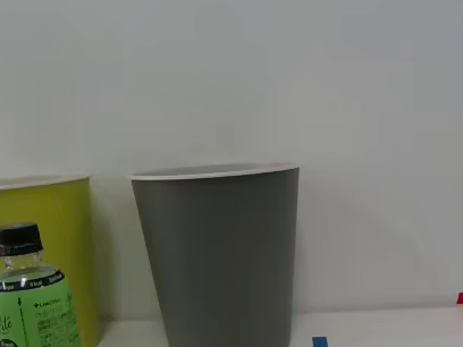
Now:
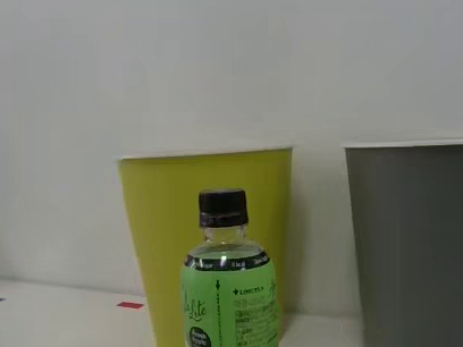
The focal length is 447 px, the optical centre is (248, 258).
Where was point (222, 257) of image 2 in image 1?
[22, 279]
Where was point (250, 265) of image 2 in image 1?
[46, 283]
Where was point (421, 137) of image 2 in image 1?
[197, 166]
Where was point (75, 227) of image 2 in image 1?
out of view
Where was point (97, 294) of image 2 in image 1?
out of view
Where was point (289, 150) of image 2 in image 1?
[87, 179]
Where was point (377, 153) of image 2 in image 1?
[150, 185]
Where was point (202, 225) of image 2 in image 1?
[1, 254]
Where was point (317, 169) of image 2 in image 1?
[115, 194]
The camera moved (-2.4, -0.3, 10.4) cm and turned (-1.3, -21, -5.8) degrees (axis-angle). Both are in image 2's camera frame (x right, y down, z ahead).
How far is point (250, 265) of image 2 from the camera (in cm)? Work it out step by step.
Match in image 1: (46, 283)
Lens distortion: small
With the camera's turn undone = (46, 283) rotated by (1.3, 21, 5.8) degrees = (221, 260)
Parallax in x = 221 - 250 = -29 px
Pixels from centre = 221 - 248 = -27 px
Depth = (focal length · move right - pixels from centre · move ahead) / parallax = (447 · (-2.4) - (-27) · 10.4) / (-29) = (-1072.8 - (-280.8)) / (-29) = -792 / (-29) = 27.3 cm
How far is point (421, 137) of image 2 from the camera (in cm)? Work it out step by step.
Match in image 1: (197, 166)
Lens distortion: small
With the camera's turn undone = (197, 166) rotated by (1.3, 21, 5.8) degrees = (374, 156)
Parallax in x = 374 - 421 = -47 px
Pixels from centre = 374 - 248 = 126 px
Depth = (focal length · move right - pixels from centre · move ahead) / parallax = (447 · (-2.4) - 126 · 10.4) / (-47) = (-1072.8 - 1310.4) / (-47) = -2383.2 / (-47) = 50.7 cm
